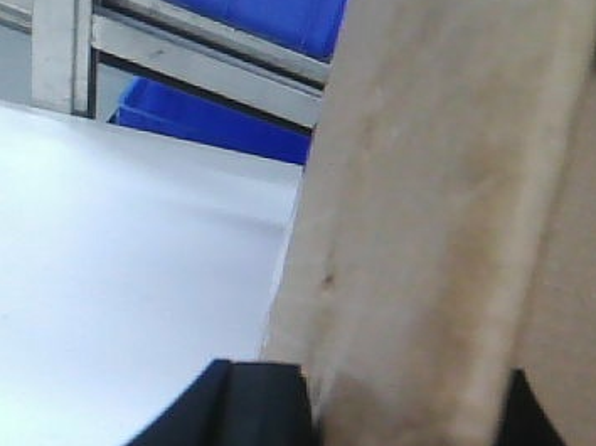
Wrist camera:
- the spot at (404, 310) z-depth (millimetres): 84
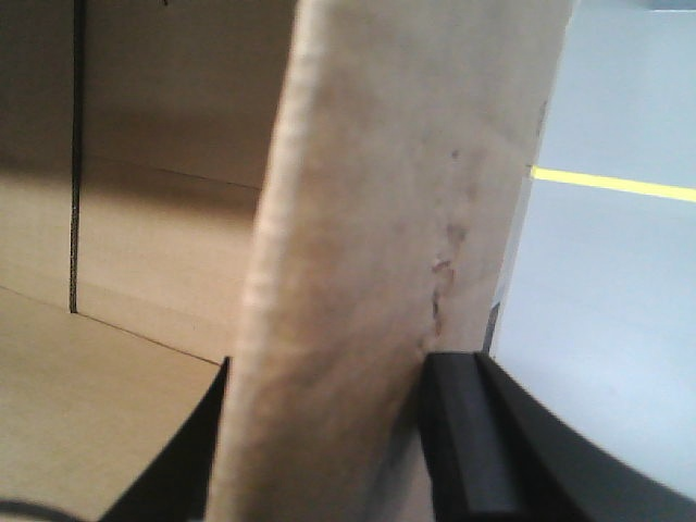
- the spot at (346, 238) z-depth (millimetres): 72
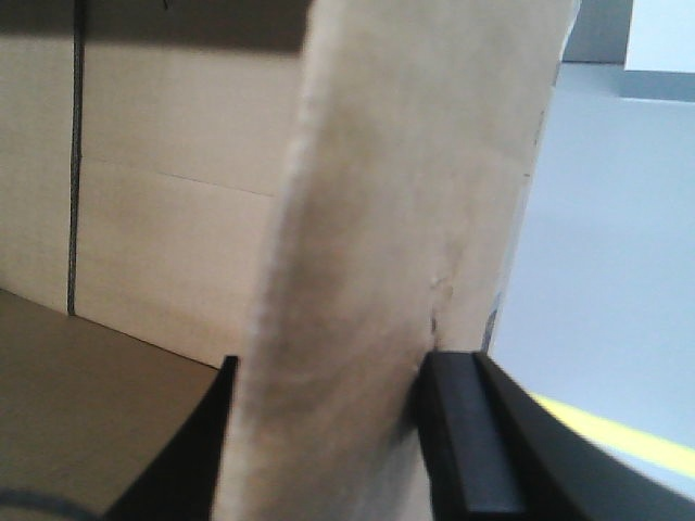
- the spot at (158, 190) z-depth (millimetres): 374
